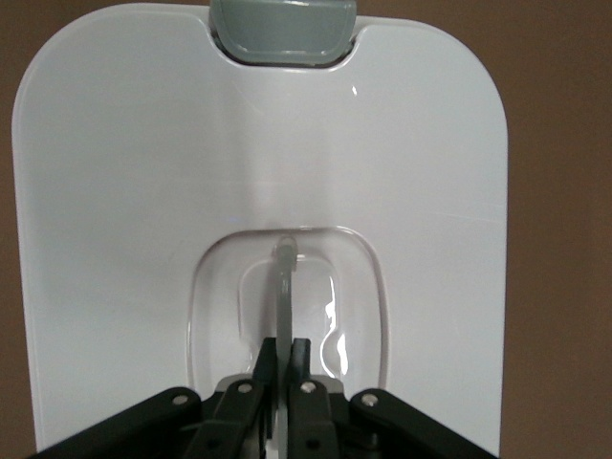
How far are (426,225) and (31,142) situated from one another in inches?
7.16

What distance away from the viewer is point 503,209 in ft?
0.629

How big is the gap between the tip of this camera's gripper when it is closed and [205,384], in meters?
0.042

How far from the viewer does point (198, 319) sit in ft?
0.567

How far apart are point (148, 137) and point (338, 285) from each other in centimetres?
11.0

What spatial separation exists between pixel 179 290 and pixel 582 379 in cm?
43.6

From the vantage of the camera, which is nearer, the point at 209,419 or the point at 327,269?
the point at 209,419

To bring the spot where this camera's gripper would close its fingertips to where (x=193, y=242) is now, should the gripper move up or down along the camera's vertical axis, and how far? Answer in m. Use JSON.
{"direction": "up", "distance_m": 0.058}

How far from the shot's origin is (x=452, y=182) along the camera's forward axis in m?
0.186

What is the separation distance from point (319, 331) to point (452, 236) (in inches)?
3.26

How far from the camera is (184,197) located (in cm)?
16.7

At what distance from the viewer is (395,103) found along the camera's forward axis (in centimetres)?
17.6

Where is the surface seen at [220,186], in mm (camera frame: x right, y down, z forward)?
(-40, -21, 169)

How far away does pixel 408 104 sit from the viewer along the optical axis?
0.177 metres

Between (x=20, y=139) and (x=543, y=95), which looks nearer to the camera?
(x=20, y=139)

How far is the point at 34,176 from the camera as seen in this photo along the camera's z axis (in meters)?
0.156

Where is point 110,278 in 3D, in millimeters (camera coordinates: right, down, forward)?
(-89, 20, 165)

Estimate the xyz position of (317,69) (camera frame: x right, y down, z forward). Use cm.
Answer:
(0.4, -7.5, 16.8)

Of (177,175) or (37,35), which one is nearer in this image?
(177,175)

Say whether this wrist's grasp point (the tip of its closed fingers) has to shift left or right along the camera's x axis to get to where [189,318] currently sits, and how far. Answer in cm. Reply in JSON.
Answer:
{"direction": "left", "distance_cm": 4.5}

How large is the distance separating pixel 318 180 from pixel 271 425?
105 mm

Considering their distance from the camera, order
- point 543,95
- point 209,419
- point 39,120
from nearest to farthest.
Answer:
point 209,419
point 39,120
point 543,95

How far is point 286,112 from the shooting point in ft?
0.553

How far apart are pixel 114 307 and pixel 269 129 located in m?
0.107

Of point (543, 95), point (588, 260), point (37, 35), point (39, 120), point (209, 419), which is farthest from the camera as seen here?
point (588, 260)

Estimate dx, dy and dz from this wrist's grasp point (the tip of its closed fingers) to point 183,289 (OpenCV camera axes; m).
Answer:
(-0.048, -0.036, 0.007)

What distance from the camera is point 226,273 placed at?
0.172m
